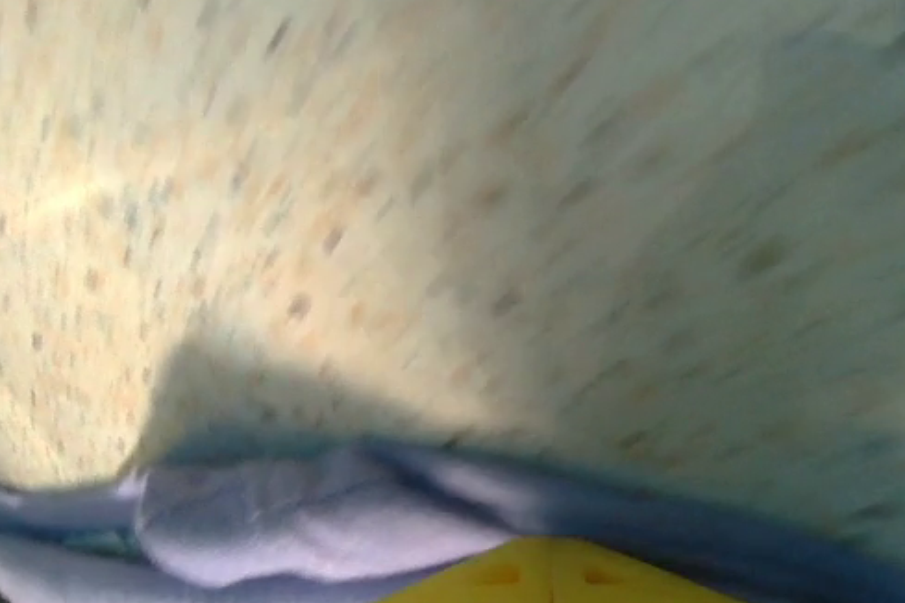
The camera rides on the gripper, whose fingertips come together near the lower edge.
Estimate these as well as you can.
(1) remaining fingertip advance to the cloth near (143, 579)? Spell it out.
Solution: six centimetres
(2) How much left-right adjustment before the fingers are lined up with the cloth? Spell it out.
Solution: ten centimetres to the left
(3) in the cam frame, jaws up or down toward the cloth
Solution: down
